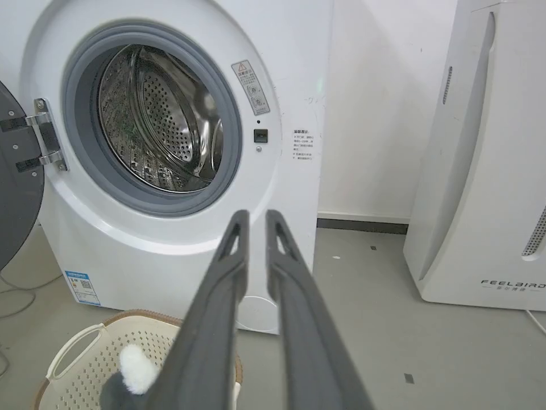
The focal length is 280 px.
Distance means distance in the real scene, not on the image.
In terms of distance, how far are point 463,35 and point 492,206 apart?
345mm

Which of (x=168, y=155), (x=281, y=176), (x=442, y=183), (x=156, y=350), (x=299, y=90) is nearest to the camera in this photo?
(x=299, y=90)

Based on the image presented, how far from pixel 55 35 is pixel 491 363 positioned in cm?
103.9

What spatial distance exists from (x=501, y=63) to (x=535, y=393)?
0.622m

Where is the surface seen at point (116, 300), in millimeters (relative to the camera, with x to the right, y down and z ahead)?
(-390, 239, 665)

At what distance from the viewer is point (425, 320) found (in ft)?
2.333

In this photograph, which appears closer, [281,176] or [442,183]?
[281,176]

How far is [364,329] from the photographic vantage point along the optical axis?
688 millimetres

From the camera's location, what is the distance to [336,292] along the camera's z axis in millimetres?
794

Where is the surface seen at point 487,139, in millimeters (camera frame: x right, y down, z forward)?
(390, -120, 525)

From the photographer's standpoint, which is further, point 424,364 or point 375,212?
point 375,212

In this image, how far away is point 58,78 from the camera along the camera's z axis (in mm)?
444

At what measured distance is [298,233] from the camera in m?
0.495

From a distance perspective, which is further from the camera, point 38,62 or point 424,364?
point 424,364

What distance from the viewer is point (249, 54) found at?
0.389 m

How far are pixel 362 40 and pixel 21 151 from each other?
2.750 feet

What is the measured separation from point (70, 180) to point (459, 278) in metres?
0.902

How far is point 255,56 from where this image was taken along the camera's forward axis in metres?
0.388

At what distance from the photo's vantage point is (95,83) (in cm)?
48.5

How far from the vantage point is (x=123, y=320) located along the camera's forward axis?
0.522 meters

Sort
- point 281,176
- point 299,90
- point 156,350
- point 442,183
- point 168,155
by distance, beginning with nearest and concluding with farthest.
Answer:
point 299,90 < point 281,176 < point 156,350 < point 442,183 < point 168,155

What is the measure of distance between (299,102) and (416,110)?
0.598m

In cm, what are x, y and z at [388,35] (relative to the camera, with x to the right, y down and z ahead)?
(31.0, -45.8, 76.2)
